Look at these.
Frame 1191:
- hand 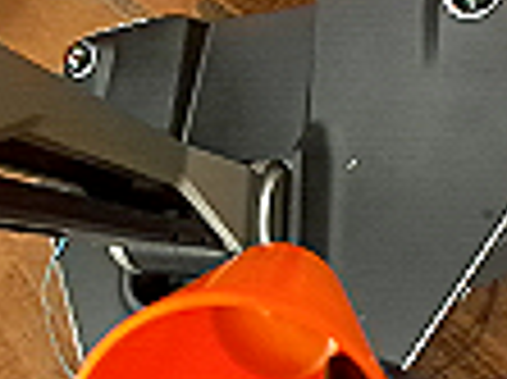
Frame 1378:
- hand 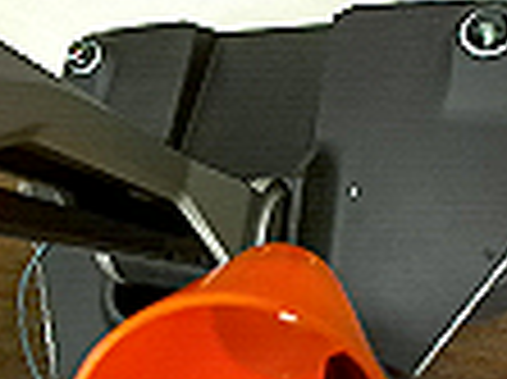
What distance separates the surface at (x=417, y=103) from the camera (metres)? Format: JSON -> {"estimate_m": 0.42}
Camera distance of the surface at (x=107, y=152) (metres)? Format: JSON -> {"estimate_m": 0.23}
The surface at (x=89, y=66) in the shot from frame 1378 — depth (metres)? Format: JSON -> {"estimate_m": 0.63}
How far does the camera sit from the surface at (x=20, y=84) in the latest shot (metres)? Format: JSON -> {"estimate_m": 0.19}
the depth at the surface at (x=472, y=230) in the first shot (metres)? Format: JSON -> {"estimate_m": 0.36}
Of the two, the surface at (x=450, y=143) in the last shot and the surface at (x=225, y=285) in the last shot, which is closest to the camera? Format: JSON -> {"estimate": "surface at (x=225, y=285) in the last shot"}
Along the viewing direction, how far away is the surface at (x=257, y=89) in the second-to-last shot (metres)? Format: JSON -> {"estimate_m": 0.54}
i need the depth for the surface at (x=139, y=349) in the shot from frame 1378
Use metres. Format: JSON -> {"estimate_m": 0.13}
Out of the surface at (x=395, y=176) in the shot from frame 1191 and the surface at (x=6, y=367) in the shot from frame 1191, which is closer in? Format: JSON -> {"estimate": "surface at (x=395, y=176) in the shot from frame 1191"}
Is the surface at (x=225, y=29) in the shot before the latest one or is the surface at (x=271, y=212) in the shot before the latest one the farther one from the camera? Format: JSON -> {"estimate": "surface at (x=225, y=29) in the shot before the latest one"}
